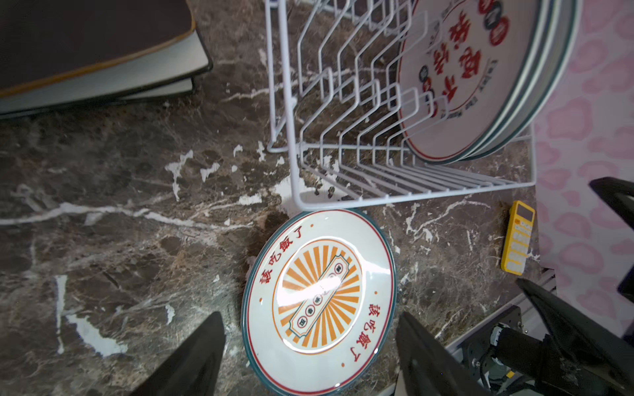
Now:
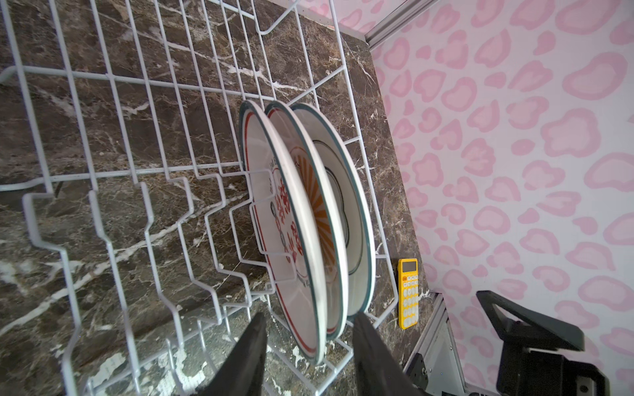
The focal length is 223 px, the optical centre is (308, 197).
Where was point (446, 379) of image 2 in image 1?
hidden
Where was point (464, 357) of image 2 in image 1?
hidden
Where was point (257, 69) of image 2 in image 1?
out of view
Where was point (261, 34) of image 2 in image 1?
out of view
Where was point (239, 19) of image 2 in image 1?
out of view
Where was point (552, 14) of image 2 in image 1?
out of view
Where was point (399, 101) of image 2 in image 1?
hidden
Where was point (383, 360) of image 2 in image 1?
on the gripper
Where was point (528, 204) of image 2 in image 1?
out of view
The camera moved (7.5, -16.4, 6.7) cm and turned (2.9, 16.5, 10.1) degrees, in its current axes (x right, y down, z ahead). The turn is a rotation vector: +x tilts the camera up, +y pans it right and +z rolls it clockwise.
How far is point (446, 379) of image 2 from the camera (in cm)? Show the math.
In image 1: hidden, so can't triangulate
Estimated depth ≈ 60.2 cm
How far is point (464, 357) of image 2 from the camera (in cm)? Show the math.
In image 1: hidden, so can't triangulate
Estimated depth ≈ 67.8 cm
